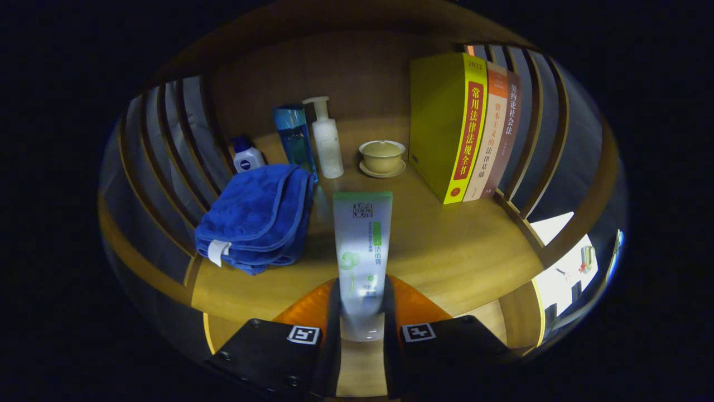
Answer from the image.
Depth of the white pump bottle located at (326, 140) from the viewer (m)? Leave out the unit.
=> 0.297
How far into the scene is the folded blue towel located at (257, 215), counting from the camera (m)? Leave out the unit.
=> 0.192
How far is the blue bottle located at (294, 140) from where the picture was taken (m)? Leave out the unit.
=> 0.263
